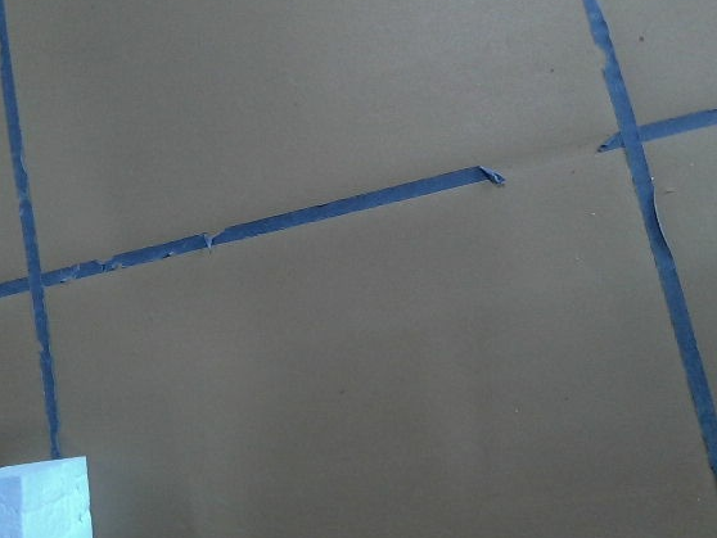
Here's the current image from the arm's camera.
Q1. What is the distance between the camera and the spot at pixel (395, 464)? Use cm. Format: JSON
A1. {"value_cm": 35.4}

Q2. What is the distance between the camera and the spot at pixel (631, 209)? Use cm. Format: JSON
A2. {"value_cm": 35.0}

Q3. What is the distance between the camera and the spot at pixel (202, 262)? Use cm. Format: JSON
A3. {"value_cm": 38.6}

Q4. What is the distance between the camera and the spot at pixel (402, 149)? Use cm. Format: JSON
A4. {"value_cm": 37.4}

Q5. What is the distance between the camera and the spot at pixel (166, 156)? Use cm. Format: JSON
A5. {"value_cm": 39.8}

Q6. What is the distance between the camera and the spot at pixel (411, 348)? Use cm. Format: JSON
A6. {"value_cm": 36.0}

